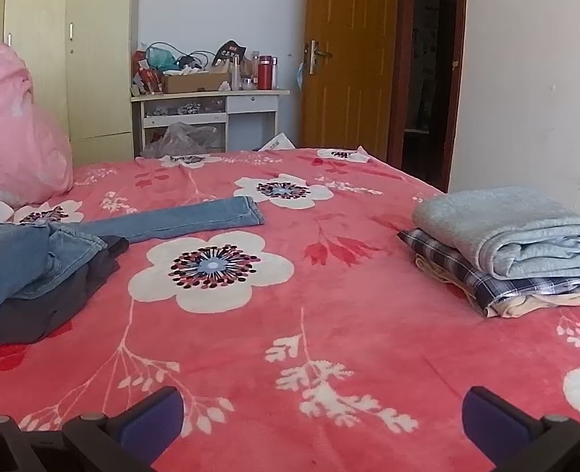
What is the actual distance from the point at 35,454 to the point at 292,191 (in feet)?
3.186

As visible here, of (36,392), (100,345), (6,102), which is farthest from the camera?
(6,102)

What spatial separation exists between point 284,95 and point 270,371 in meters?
2.476

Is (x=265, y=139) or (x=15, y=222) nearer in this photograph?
(x=15, y=222)

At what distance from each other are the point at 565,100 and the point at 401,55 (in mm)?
1736

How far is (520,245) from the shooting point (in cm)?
49.5

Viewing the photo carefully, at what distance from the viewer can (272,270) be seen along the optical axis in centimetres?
63.5

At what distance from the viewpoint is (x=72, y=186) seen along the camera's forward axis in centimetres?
115.2

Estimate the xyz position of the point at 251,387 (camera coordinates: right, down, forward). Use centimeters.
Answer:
(-3.8, 14.0, 38.5)

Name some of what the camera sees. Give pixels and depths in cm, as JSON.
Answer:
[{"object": "door", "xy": [348, 27], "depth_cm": 257.3}, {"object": "bed", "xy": [319, 346], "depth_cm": 45.2}]

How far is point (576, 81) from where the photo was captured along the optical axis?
4.390 ft

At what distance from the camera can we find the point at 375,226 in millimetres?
817

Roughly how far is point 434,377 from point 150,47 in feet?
9.120

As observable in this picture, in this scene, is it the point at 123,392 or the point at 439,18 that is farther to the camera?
the point at 439,18

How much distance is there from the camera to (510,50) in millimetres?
1699

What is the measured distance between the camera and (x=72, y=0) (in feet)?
6.754

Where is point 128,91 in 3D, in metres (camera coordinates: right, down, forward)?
(-0.947, -0.861, 2.319)

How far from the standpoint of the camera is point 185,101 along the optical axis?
2.428 m
